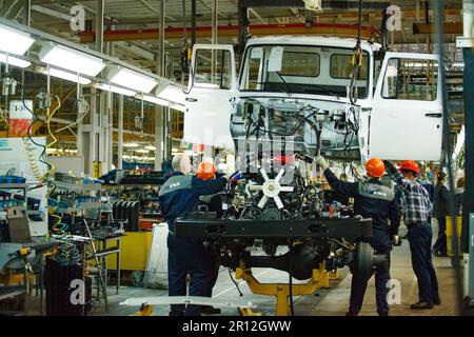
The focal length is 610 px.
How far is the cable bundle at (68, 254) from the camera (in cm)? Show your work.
Opposite edges: (52, 257), (81, 257)
Actual size ≈ 27.9 cm
Size in the image = 81 − 52 = 29 px
Depth = focal length × actual size ÷ size in the image = 610 × 27.9 ÷ 29 = 586.9 cm
